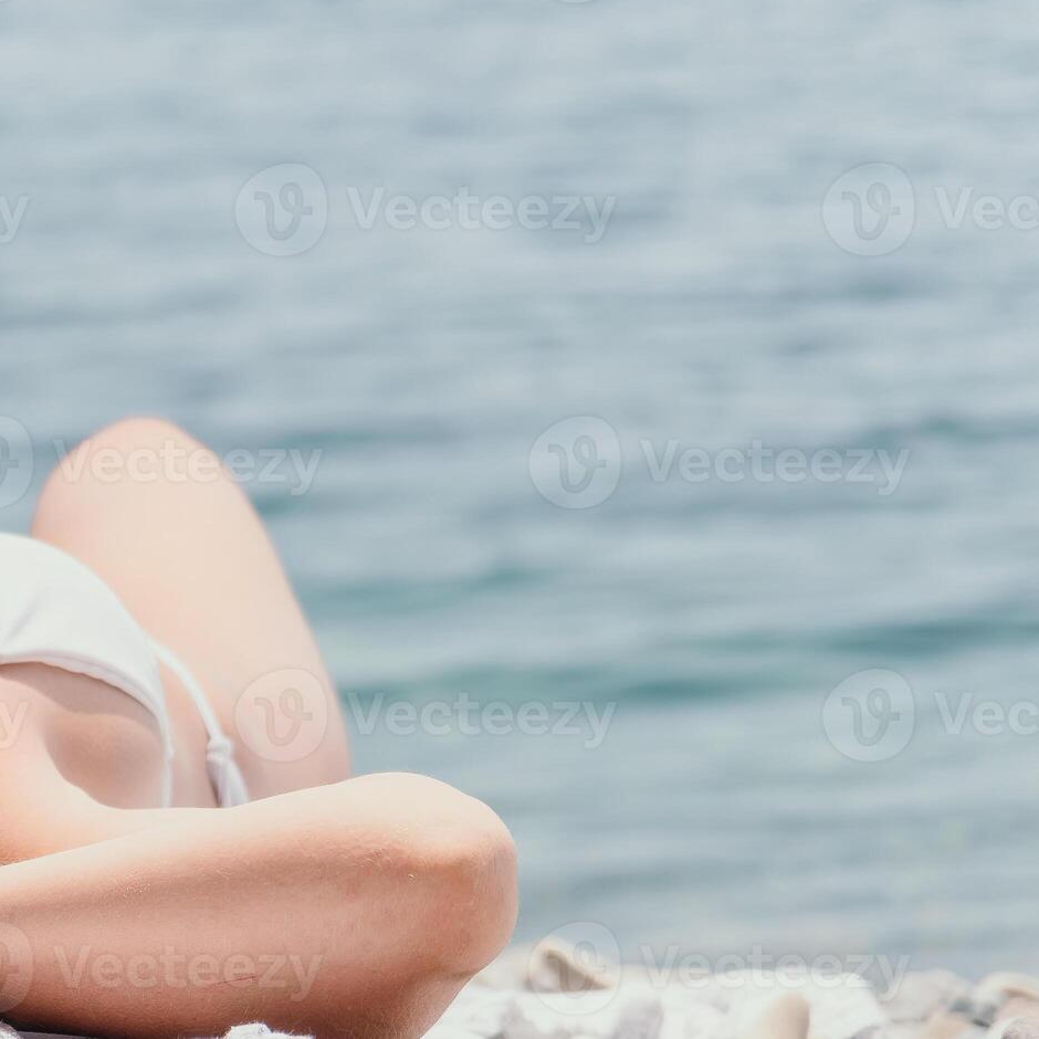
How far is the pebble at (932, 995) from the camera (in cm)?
491.0
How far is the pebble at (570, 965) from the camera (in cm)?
480.4
